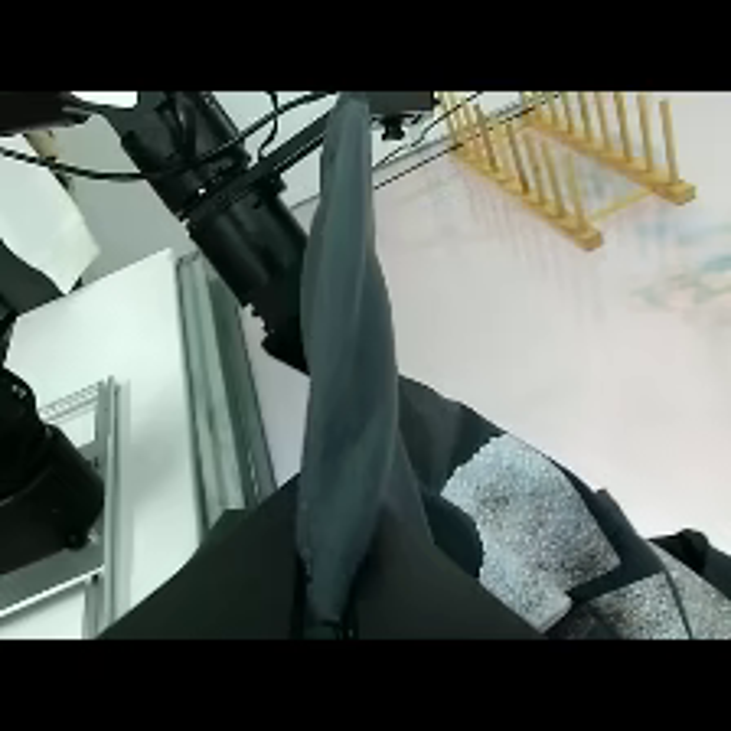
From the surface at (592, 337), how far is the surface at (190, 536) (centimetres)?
About 40.3 cm
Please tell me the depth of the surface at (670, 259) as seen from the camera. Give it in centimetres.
About 71.3 cm
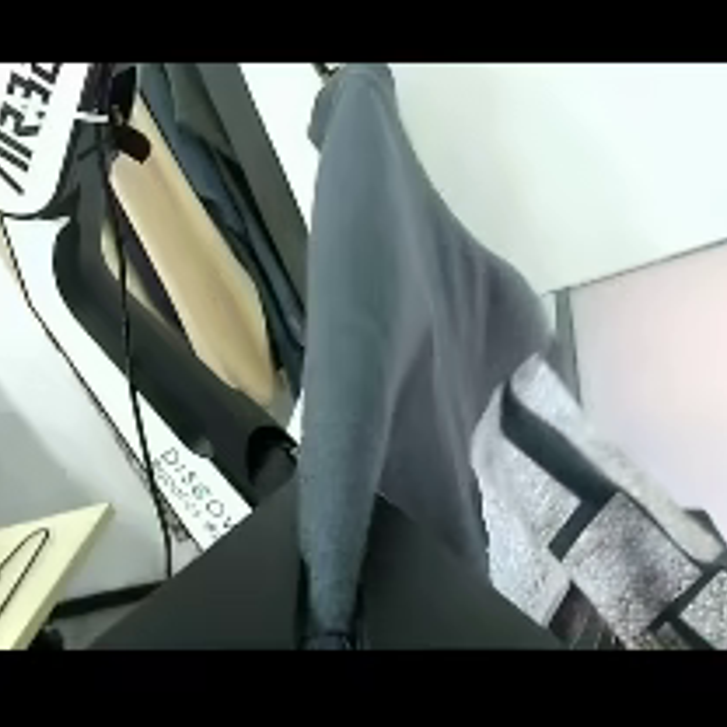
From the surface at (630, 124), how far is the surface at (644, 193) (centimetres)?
About 8.8 cm
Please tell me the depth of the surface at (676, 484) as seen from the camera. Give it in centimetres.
About 63.2 cm
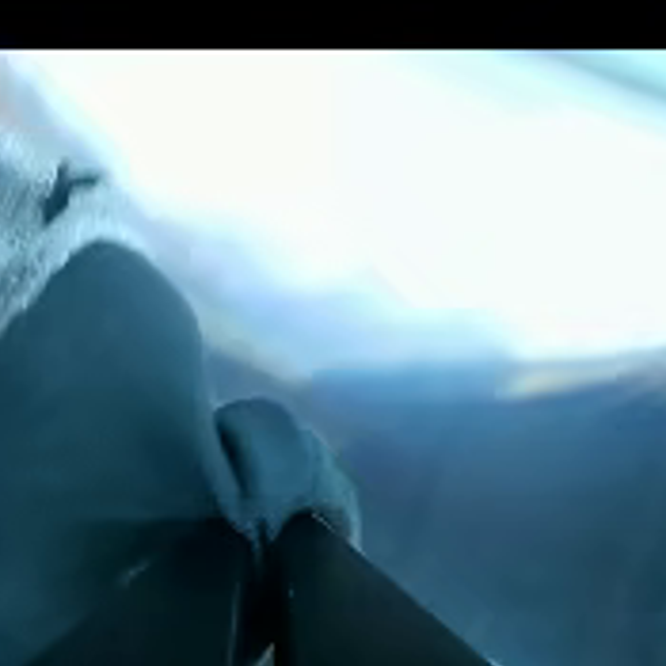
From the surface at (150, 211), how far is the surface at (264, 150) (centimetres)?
About 12.7 cm
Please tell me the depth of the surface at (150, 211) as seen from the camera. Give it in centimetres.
About 78.0 cm
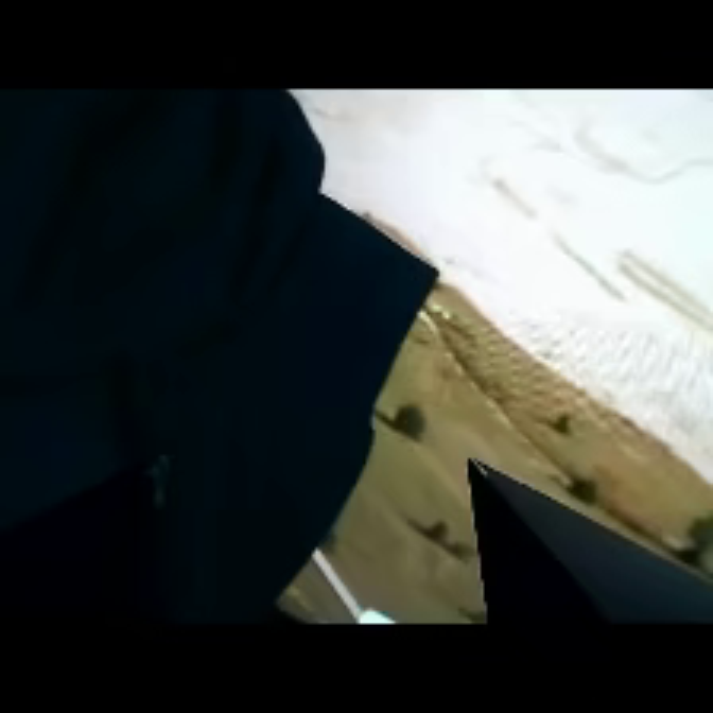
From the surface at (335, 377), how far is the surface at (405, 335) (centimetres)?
About 2.9 cm
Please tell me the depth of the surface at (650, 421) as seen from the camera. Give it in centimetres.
About 21.7 cm
